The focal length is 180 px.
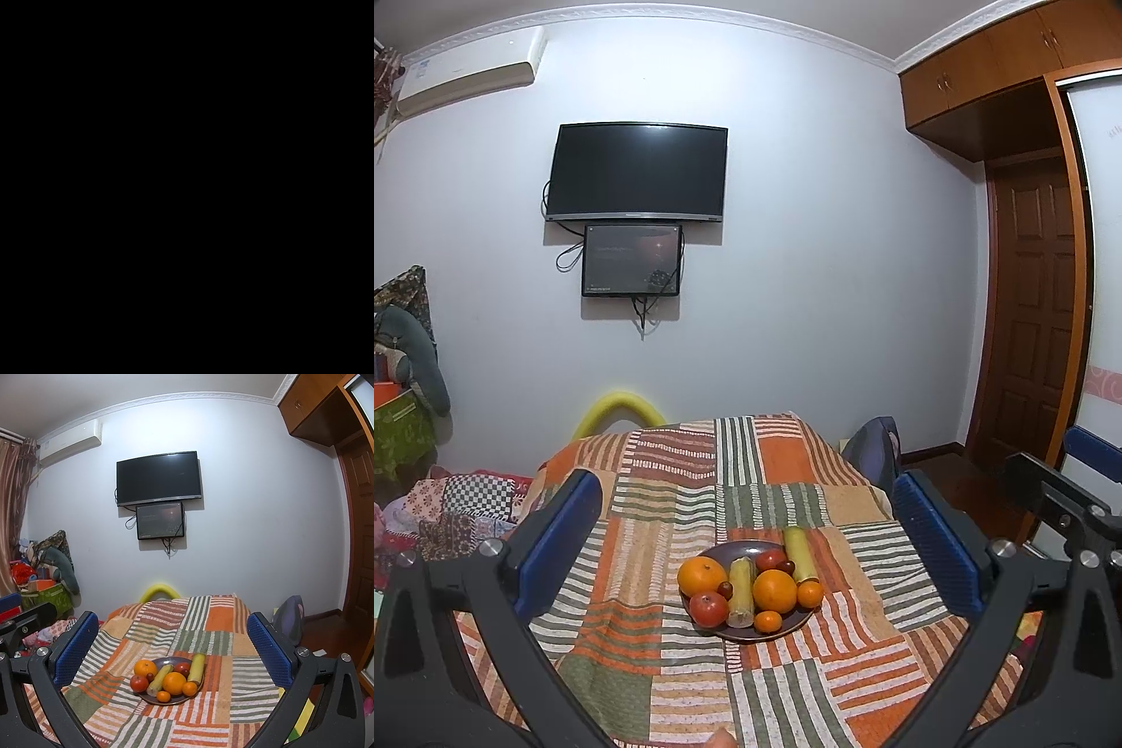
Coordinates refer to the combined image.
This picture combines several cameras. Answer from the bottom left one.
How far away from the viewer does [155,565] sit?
152.7cm

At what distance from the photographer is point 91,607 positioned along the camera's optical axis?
1.60 m

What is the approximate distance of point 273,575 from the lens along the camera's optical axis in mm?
1507

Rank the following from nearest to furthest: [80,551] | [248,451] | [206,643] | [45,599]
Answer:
[206,643] → [45,599] → [248,451] → [80,551]

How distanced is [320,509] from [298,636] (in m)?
1.25

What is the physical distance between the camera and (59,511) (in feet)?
4.84

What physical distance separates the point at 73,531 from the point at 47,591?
65.4 centimetres

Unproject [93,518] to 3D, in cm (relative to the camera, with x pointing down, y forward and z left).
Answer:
(-41.7, 148.2, 87.7)

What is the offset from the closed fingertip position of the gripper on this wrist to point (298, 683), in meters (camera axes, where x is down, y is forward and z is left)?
(0.014, -0.075, -0.061)

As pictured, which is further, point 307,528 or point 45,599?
point 307,528

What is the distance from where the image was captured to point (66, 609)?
1445mm

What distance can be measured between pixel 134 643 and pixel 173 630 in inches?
6.46

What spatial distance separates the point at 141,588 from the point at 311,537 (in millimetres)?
1737

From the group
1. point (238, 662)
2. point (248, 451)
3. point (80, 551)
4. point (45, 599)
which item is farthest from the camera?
point (80, 551)

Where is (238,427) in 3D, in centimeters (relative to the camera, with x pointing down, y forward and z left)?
(-129.1, 132.4, -53.8)

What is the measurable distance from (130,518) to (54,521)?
918mm

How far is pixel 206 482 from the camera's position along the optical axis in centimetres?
141.9

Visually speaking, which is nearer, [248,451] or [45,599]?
[45,599]

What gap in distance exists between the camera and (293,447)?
1319 mm

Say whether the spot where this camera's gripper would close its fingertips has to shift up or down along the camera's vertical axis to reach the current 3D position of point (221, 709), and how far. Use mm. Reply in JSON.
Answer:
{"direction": "down", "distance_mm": 305}

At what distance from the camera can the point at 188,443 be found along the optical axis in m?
1.37

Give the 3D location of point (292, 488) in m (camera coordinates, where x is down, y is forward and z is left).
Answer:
(-0.691, 1.389, -1.029)

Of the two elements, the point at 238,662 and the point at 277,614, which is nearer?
the point at 238,662

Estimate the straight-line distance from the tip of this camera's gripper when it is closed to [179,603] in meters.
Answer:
0.73

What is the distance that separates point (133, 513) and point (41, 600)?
114.4cm

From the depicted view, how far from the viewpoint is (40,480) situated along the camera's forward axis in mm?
1435

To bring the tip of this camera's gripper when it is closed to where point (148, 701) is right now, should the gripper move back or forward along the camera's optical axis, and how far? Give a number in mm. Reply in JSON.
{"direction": "forward", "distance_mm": 199}
